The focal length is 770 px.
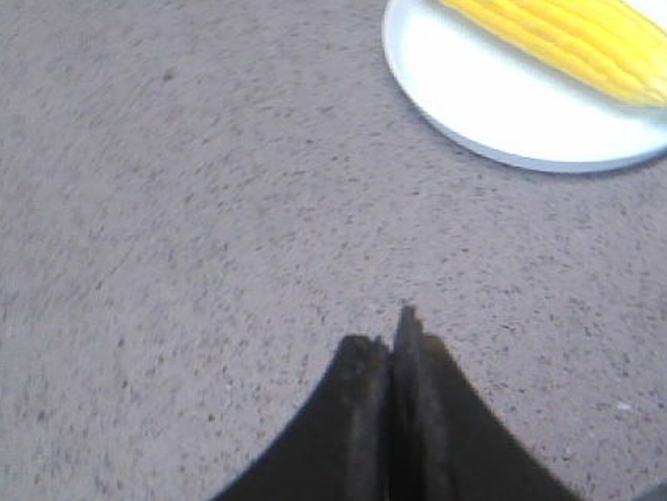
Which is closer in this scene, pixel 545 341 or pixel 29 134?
pixel 545 341

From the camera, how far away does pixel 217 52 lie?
43.4 cm

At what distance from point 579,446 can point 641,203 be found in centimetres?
12.3

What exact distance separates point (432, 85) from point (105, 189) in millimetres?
171

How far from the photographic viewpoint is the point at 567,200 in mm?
355

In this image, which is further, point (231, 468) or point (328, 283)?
point (328, 283)

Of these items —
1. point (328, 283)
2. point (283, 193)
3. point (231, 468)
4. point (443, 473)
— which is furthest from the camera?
point (283, 193)

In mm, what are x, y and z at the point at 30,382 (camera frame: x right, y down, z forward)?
(-124, 54, 332)

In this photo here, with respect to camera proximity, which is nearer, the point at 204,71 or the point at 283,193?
the point at 283,193

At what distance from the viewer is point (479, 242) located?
34.7cm

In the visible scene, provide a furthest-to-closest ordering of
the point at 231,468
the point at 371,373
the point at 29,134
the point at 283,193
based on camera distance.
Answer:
1. the point at 29,134
2. the point at 283,193
3. the point at 231,468
4. the point at 371,373

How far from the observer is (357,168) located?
37.8 cm

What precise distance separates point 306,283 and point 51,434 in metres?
0.117

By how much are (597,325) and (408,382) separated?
0.233 metres

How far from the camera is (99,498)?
303 millimetres

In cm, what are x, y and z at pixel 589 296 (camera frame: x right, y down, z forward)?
(11.0, 2.0, 32.7)

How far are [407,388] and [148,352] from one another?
244 millimetres

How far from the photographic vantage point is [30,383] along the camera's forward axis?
1.089ft

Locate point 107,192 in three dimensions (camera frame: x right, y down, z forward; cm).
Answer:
(-10.9, -2.9, 38.5)

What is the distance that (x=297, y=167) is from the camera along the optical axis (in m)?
0.382

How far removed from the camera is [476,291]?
0.334m

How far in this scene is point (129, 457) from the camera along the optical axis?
310 mm

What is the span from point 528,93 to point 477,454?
13.09 inches
